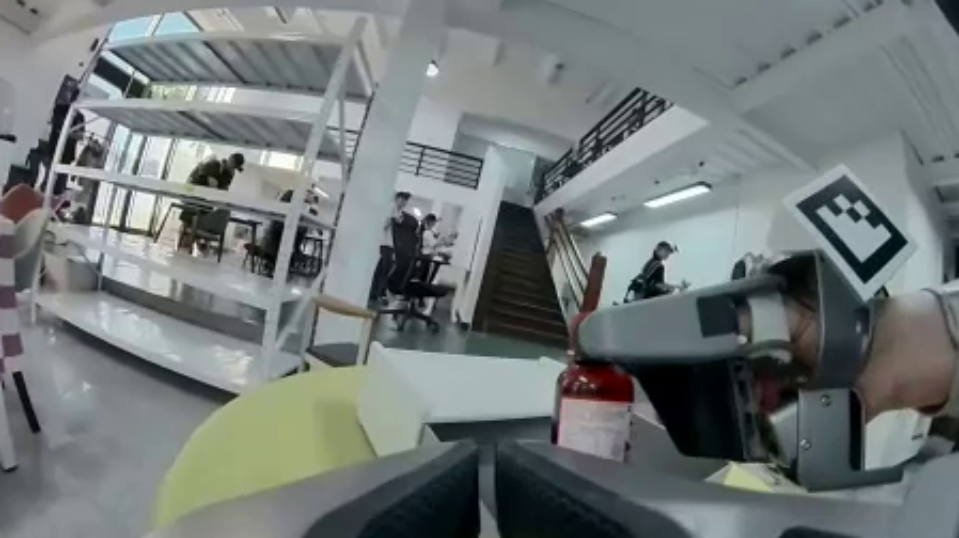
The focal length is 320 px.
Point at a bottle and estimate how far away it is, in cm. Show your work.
Pixel: (594, 396)
Endpoints: (558, 382), (633, 389)
Size in pixels = sqrt((633 - 558)**2 + (389 - 382)**2) = 75 px
Actual size ~ 3.8 cm
Depth = focal length * actual size / size in pixels = 320 * 3.8 / 75 = 16.2 cm
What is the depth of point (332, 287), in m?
1.669
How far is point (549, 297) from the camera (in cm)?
420.2
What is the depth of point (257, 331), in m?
1.825
